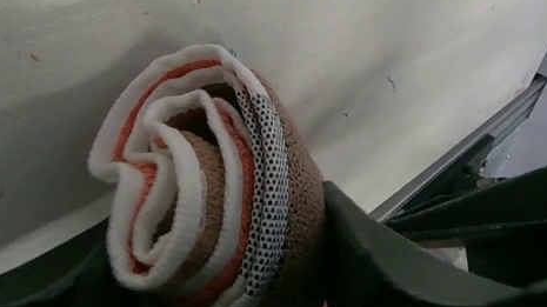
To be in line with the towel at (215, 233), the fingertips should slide 0.3 centimeters to the left.
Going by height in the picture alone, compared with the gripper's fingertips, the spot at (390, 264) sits lower.
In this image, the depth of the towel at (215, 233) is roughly 9.3 centimeters.
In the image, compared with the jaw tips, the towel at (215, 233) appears lower.
